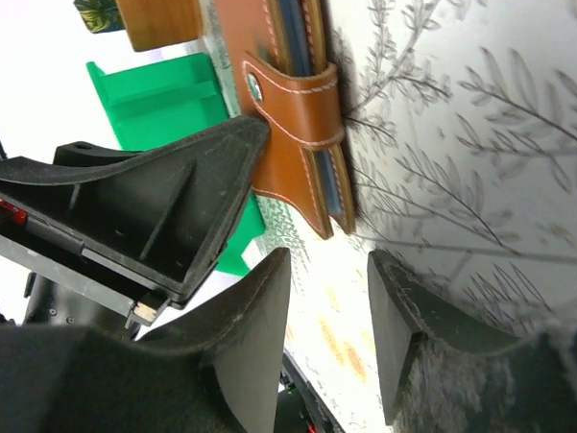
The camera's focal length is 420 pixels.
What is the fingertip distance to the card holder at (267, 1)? It's 85 mm.
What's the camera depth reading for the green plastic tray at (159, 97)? The camera is 283 mm from the green plastic tray.
